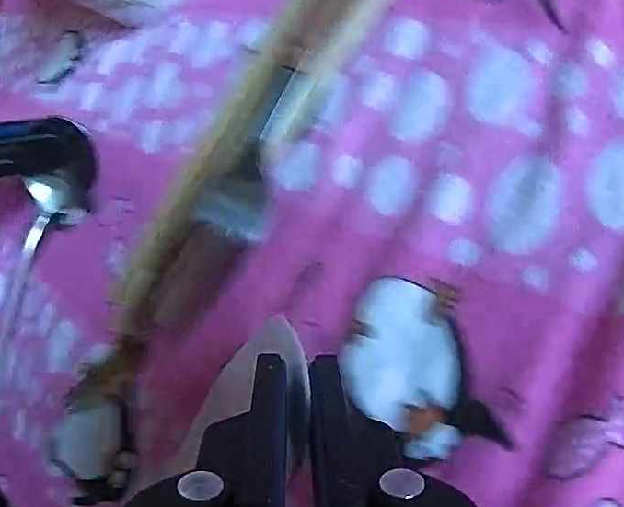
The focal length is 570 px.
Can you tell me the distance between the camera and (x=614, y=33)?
0.127 meters

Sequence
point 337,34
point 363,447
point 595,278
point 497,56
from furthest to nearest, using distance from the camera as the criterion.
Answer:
point 337,34 → point 497,56 → point 595,278 → point 363,447

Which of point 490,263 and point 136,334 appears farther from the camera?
point 136,334

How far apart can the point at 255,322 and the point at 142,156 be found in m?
0.102

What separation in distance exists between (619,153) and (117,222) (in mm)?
183

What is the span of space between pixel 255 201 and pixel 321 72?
4.8 cm

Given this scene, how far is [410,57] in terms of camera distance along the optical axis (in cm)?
16.3

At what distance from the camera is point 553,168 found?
5.01 inches

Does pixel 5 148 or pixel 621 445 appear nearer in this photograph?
pixel 621 445

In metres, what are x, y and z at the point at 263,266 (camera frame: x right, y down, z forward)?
(-0.014, 0.004, 0.169)

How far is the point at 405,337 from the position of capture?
136 millimetres

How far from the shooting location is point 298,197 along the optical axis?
17.1 cm

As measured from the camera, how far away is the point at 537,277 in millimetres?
122

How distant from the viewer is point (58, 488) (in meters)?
0.189

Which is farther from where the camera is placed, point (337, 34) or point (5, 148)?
point (5, 148)

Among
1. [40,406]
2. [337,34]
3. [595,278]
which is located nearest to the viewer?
[595,278]

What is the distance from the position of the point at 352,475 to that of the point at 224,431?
0.083ft

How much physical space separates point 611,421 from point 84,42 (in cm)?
32.5

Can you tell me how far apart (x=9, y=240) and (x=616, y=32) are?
0.942ft

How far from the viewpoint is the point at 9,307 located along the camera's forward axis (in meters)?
0.252

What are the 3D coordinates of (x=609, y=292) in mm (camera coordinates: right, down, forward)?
(64, 9, 111)

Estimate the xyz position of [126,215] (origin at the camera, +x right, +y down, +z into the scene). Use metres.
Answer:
(-0.074, -0.015, 0.219)

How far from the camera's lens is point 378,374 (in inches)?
5.38
